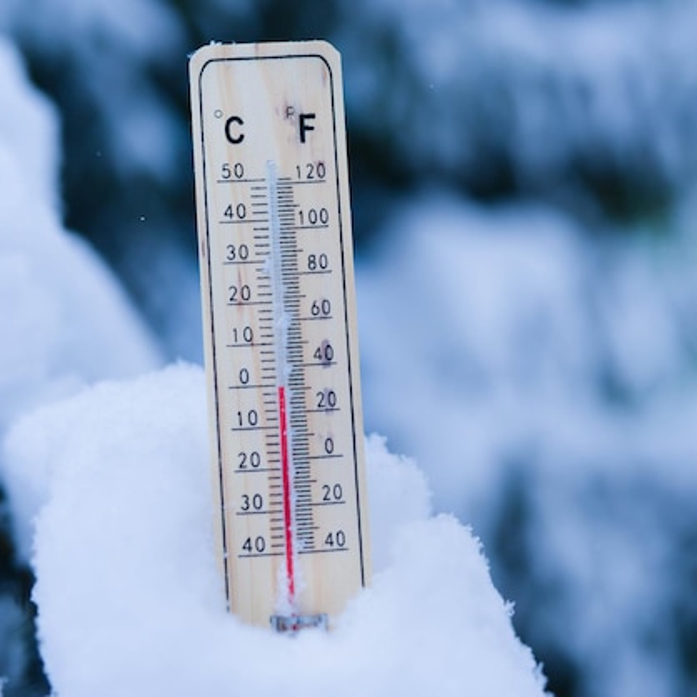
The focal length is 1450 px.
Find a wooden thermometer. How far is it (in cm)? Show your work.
Location: (280, 327)
Opposite edges: (265, 47), (295, 627)
Apparent size = √((295 − 265)² + (627 − 47)²) = 581 px
True size ≈ 18.5 cm
Depth = focal length × true size / apparent size = 1450 × 18.5 / 581 = 46.2 cm
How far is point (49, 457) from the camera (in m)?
0.482
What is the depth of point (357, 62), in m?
0.516
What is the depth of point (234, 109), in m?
0.460
